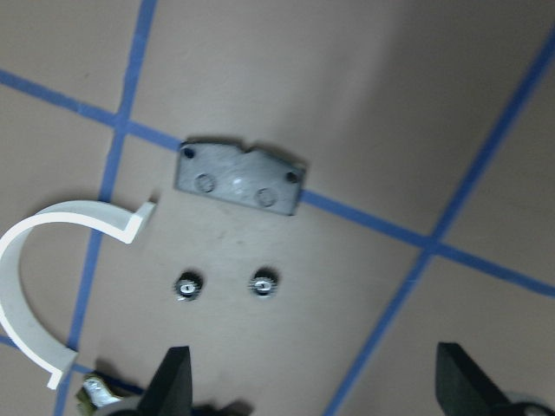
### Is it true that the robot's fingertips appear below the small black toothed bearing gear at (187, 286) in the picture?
Yes.

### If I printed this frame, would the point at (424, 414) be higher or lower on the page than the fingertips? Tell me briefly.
The point at (424, 414) is lower in the frame.

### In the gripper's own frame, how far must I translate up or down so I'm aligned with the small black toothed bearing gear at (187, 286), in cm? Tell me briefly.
The gripper should go 3.0 cm down.

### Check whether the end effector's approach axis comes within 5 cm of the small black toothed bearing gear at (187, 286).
No

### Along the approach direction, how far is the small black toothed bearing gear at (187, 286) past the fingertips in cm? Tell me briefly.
That'd be 18.9 cm.

